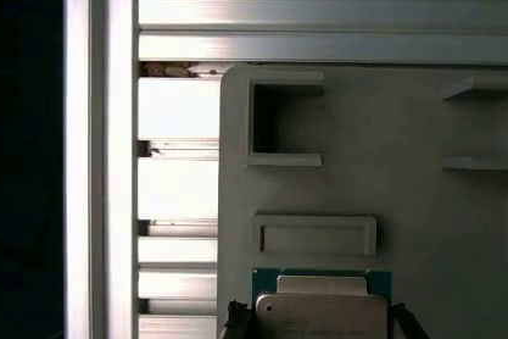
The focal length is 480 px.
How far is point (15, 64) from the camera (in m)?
1.051
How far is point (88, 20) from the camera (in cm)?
23.8
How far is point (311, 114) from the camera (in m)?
0.234
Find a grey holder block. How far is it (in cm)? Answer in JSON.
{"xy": [506, 109], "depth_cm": 22.5}
